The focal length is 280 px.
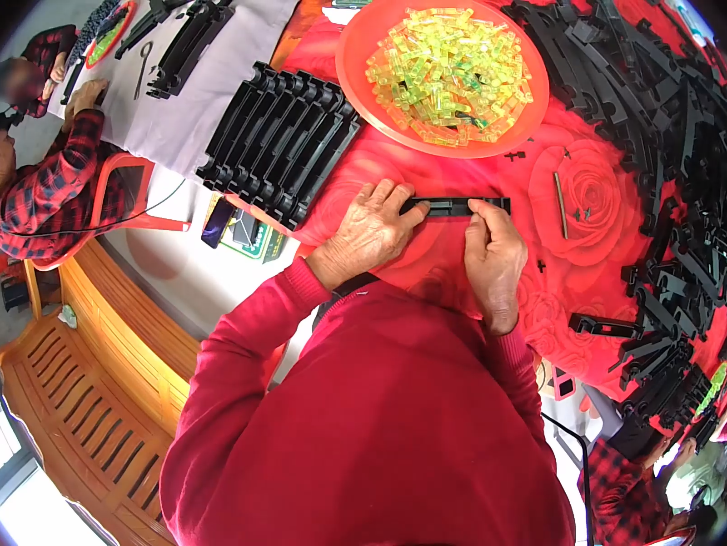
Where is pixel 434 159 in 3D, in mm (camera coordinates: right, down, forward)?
(92, -148, 335)

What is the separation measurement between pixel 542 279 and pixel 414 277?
7.73 inches

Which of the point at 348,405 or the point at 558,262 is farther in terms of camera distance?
the point at 558,262

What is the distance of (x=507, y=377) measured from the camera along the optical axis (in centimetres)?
28.7

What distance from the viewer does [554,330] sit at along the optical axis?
1.227 ft

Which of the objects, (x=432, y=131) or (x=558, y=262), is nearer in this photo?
(x=432, y=131)

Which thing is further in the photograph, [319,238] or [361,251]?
[319,238]

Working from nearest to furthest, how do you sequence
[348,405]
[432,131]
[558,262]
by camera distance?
[348,405], [432,131], [558,262]

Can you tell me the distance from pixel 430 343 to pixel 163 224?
1.277 metres

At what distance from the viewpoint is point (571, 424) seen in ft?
3.009

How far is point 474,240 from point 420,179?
4.64 inches

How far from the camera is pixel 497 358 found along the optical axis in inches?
11.45

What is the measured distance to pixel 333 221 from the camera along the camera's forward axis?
0.369m

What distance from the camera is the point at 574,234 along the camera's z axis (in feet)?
1.087

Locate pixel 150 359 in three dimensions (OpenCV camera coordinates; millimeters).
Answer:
(-818, 322, 800)

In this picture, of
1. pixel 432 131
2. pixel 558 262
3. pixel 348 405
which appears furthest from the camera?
pixel 558 262

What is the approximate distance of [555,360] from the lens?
383 millimetres

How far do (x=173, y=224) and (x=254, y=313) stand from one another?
105.7 centimetres

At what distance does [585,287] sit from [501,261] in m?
0.244

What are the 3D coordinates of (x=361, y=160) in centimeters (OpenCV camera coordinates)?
(-0.3, -14.7, 34.8)

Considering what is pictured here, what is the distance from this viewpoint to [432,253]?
1.194 feet

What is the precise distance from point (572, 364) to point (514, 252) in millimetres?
318

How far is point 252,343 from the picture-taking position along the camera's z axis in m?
0.295
